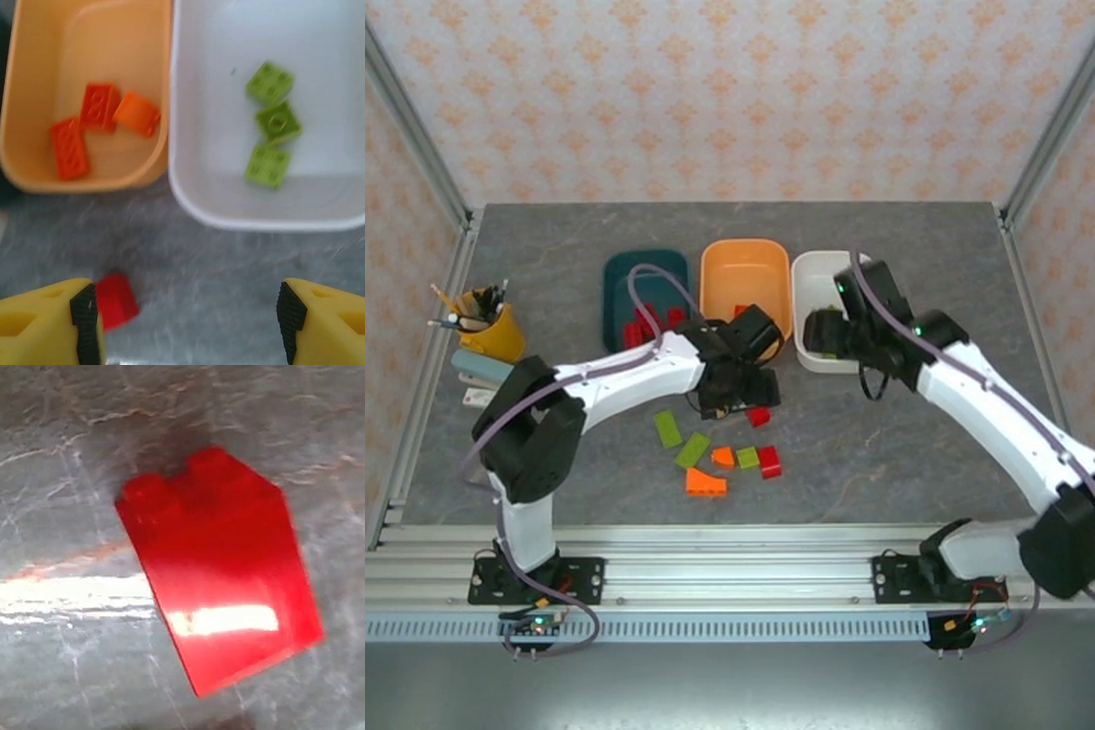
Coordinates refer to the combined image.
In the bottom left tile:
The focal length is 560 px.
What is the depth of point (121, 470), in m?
0.134
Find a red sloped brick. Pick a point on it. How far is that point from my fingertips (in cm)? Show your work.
Where the fingertips would meet: at (173, 702), depth ≈ 9.4 cm
Red sloped brick: at (220, 587), depth ≈ 11.2 cm
Ahead = object depth − fingertip depth = 11.2 − 9.4 = 1.8 cm
Right of the fingertips ≈ 1.0 cm
Down from the fingertips ≈ -1.6 cm
Total distance = √(ahead² + right² + down²) = √(1.8² + 1.0² + (-1.6)²) = 2.6 cm
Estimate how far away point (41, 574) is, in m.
0.137
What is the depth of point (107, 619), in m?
0.145
